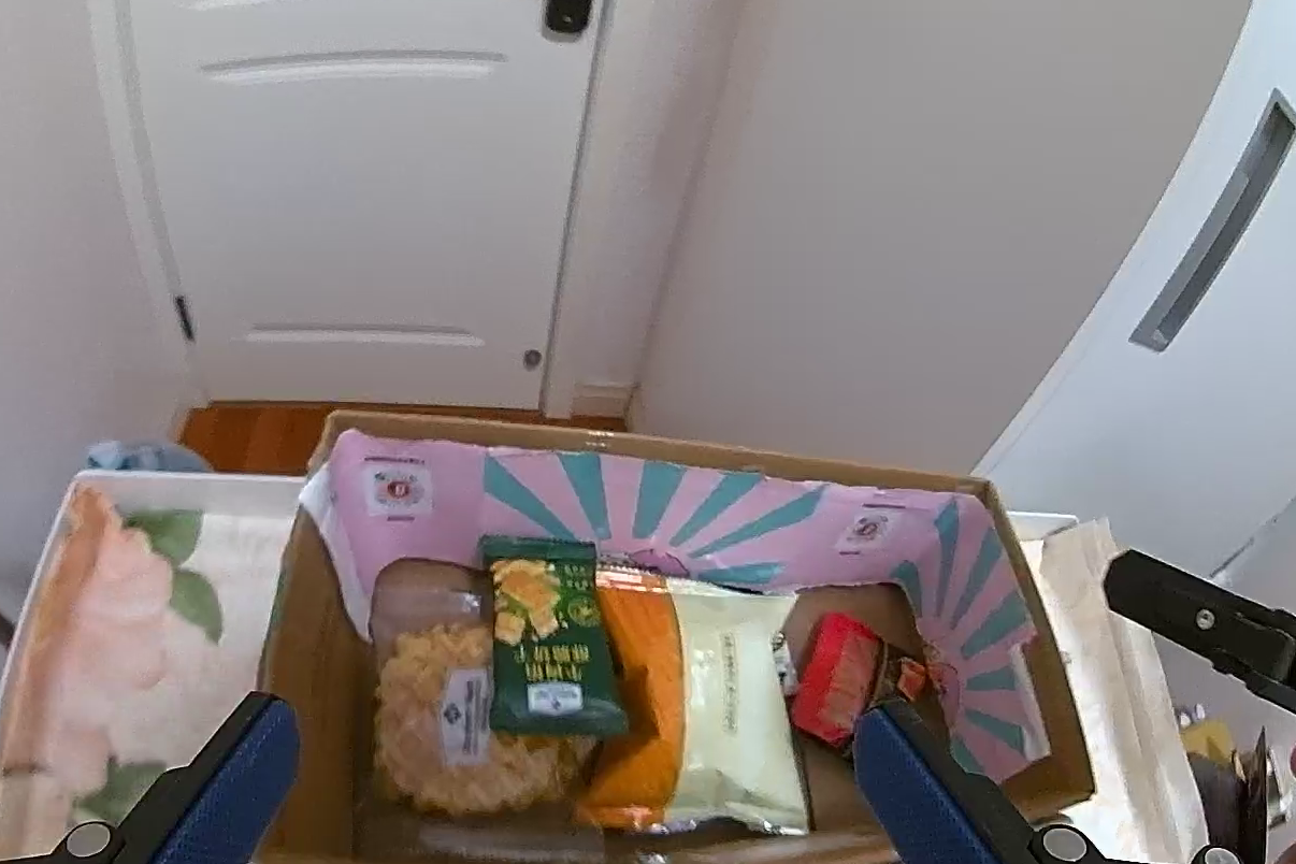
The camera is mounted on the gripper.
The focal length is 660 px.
<question>In a mirror-image copy of the picture, is the red packet at pixel (838, 682) farther right than the white door at pixel (363, 178)?</question>
<answer>No</answer>
<question>Suppose I flip the picture like a mirror. Where does the red packet at pixel (838, 682) land relative to the noodle pack at pixel (449, 738): right or left?</question>
<answer>Left</answer>
<question>Which way does the noodle pack at pixel (449, 738) travel if it's shoved inward, toward the photo's middle, right or left?</question>
<answer>Right</answer>
